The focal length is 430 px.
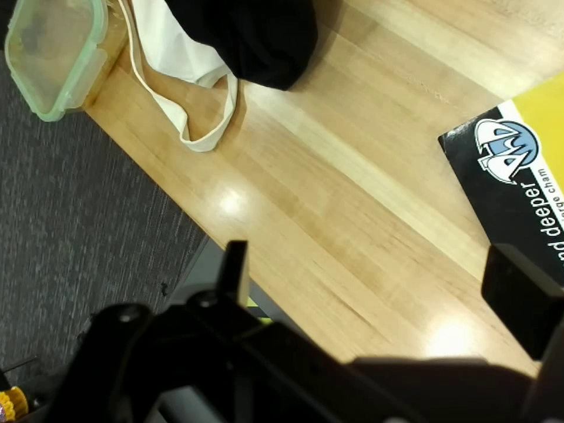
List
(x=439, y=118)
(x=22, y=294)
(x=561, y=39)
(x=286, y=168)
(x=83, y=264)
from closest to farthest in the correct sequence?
(x=561, y=39) → (x=439, y=118) → (x=286, y=168) → (x=83, y=264) → (x=22, y=294)

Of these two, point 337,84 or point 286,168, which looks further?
point 286,168

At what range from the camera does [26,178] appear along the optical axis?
284.9 cm

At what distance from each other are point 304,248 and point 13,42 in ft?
1.68

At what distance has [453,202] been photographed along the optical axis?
0.38 meters

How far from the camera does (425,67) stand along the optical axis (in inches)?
14.58

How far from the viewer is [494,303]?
15.2 cm

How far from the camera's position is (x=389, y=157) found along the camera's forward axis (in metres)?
0.40

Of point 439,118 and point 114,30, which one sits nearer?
point 439,118

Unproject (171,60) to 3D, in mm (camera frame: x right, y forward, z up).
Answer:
(-123, 486, 170)

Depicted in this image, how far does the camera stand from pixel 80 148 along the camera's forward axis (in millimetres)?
2474

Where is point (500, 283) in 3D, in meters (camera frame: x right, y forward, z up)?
(0.075, 0.147, -0.025)

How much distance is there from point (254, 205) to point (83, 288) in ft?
8.40

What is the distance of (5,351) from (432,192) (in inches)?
159.06

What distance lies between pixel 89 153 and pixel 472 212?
2428mm

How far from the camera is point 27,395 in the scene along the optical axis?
2276 mm

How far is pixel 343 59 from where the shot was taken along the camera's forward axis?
1.340 ft

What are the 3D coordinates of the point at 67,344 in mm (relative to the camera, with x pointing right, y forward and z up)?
(-1441, 2934, -898)

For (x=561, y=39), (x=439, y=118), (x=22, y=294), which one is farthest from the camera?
(x=22, y=294)

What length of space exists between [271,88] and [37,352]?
3470 millimetres

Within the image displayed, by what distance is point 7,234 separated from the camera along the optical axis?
3.11 metres

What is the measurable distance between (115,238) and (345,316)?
2.22 meters

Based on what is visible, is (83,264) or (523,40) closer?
(523,40)
